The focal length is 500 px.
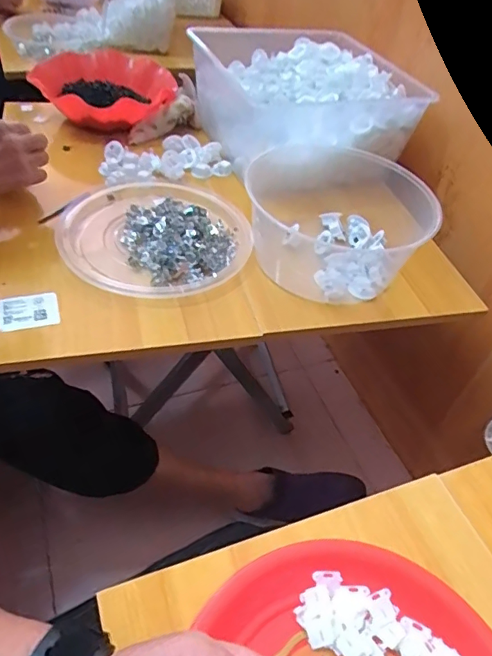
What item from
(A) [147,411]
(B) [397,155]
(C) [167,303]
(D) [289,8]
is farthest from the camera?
(D) [289,8]

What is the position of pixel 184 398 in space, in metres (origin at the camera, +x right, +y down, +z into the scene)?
(-0.152, 0.174, 1.218)

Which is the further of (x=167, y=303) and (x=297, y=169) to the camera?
(x=297, y=169)

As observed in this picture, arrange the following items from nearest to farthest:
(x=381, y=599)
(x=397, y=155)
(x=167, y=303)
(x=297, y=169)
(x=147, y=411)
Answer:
(x=381, y=599) → (x=167, y=303) → (x=297, y=169) → (x=397, y=155) → (x=147, y=411)

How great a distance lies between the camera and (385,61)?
802 millimetres

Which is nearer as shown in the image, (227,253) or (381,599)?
(381,599)

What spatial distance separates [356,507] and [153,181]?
21.18 inches

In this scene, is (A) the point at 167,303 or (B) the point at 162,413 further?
(B) the point at 162,413

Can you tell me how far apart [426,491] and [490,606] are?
3.67 inches

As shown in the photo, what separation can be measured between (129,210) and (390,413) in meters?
0.72

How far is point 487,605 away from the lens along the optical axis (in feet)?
1.23

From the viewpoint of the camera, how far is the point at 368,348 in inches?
43.21

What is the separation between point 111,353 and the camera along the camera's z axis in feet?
1.66

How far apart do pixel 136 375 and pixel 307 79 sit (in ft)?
2.27

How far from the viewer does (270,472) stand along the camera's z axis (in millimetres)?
882

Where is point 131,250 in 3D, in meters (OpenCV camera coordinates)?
(-0.143, -0.097, 0.619)

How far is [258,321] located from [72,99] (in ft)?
1.61

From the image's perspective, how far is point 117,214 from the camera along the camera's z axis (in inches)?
26.16

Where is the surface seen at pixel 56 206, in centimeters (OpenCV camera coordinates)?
(-25.7, -16.6, 67.5)

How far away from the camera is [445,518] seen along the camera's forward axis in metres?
0.42

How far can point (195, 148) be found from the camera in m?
0.80

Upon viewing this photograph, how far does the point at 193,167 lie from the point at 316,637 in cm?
64.9

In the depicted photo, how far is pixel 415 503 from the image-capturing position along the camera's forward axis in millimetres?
427
